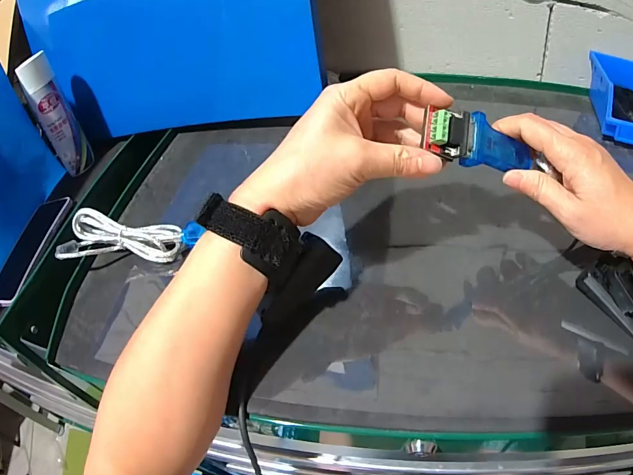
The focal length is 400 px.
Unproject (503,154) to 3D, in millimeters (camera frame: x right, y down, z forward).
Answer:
(123, -58, 244)

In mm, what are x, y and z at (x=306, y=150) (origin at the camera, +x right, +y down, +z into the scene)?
(-6, -49, 225)

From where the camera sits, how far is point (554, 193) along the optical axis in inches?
8.98

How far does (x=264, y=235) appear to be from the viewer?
0.228m

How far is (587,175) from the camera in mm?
204

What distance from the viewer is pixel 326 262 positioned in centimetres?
28.4

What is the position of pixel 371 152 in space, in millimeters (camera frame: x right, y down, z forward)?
(31, -49, 225)

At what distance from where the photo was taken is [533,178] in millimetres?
240

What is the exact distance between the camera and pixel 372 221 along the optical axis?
0.357 m

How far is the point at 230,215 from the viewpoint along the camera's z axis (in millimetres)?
230

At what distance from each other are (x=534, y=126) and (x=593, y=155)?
0.043 meters

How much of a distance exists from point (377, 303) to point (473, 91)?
0.358m

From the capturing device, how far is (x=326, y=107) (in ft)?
0.754

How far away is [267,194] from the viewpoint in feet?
0.744
